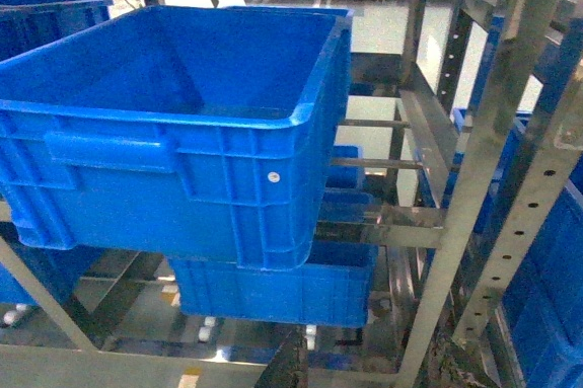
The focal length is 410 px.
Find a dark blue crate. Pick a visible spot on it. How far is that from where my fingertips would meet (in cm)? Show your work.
Where the fingertips would meet: at (367, 341), depth ≈ 10.1 cm
Dark blue crate: at (325, 291), depth ≈ 82.8 cm
Forward = object depth - fingertip depth = 82.8 - 10.1 = 72.7 cm
Right of the fingertips ≈ -2.0 cm
Down from the fingertips ≈ 6.2 cm
Total distance = √(forward² + right² + down²) = √(72.7² + (-2.0)² + 6.2²) = 73.0 cm
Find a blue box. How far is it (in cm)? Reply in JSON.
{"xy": [186, 141], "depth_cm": 33.1}
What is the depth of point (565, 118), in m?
0.44
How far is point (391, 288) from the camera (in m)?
1.02
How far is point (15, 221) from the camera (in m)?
0.42
